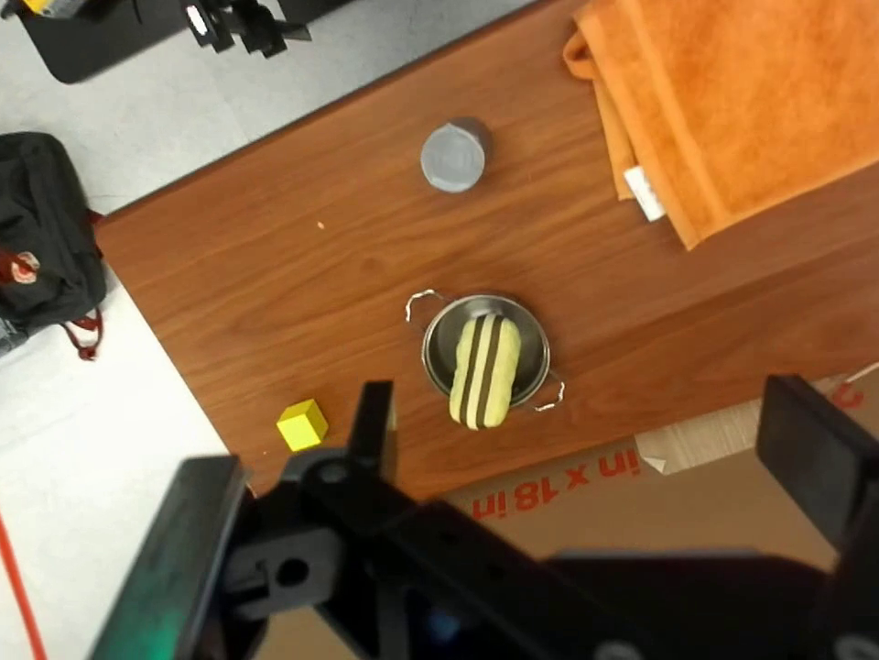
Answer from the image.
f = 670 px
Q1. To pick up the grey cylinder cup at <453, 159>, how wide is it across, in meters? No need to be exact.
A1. 0.04 m.

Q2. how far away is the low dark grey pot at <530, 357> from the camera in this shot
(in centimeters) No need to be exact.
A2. 53 cm.

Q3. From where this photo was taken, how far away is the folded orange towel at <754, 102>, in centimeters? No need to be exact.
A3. 44 cm.

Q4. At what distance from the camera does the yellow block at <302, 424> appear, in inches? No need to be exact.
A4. 23 in.

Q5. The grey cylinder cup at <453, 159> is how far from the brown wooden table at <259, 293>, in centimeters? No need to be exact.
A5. 22 cm.

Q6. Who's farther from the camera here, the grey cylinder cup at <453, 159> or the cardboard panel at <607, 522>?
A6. The cardboard panel.

